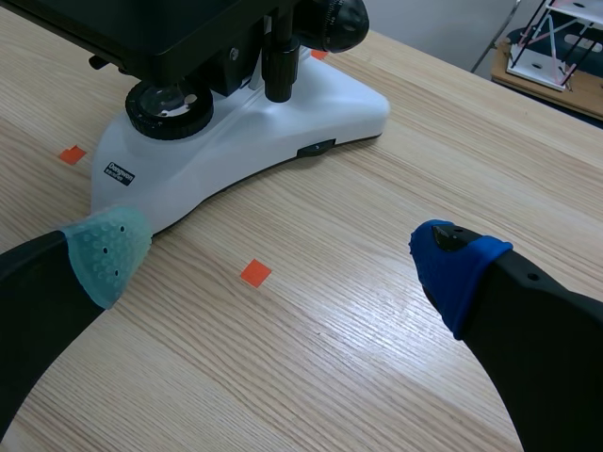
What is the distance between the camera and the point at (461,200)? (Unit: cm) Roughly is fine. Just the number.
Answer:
37
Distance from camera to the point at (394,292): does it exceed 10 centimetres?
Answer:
yep
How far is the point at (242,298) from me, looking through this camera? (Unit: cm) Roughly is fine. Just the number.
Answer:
30
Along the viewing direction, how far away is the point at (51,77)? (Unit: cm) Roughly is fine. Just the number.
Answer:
40
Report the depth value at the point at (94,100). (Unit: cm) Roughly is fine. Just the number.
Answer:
39
